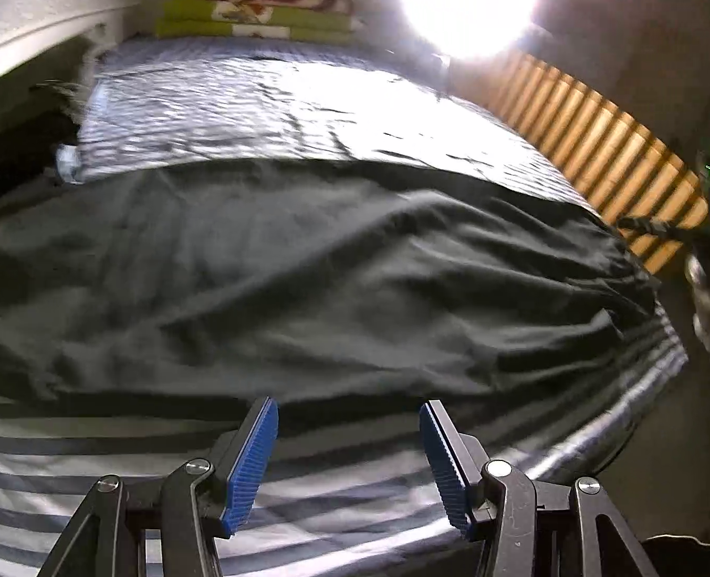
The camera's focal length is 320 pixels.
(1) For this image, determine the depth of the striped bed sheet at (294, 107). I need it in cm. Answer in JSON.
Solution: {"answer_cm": 42.6}
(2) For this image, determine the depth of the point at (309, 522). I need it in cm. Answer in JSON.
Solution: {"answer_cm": 12.5}
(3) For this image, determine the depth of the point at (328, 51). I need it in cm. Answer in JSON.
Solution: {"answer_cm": 89.8}
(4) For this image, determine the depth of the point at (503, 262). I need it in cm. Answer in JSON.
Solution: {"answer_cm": 30.1}
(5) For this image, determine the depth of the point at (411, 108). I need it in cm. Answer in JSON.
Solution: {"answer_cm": 58.9}
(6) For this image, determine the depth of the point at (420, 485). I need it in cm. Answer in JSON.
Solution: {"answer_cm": 15.2}
